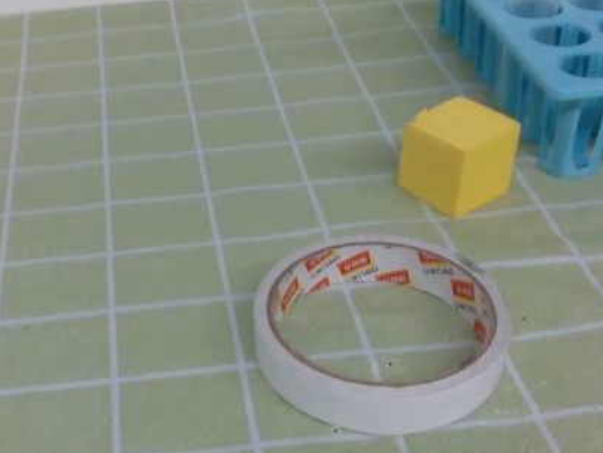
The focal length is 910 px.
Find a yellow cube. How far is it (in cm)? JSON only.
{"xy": [458, 153], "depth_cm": 39.4}
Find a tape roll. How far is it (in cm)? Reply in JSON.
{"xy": [369, 407], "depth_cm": 31.1}
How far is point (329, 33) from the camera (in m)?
0.580
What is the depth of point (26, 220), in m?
0.438
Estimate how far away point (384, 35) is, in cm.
57.3
